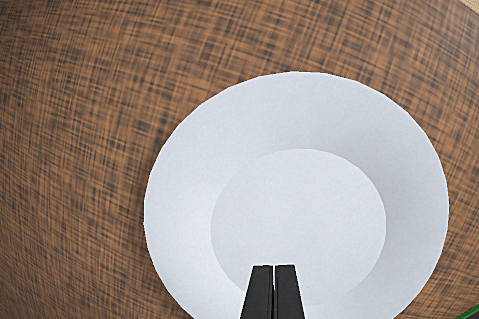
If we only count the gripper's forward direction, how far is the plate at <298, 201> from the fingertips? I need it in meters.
0.072 m

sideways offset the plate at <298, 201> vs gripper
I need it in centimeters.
right by 1.5 cm

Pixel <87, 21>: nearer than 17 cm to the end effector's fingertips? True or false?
false

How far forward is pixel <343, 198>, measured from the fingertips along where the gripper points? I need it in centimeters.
7.2 cm

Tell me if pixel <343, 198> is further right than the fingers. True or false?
true

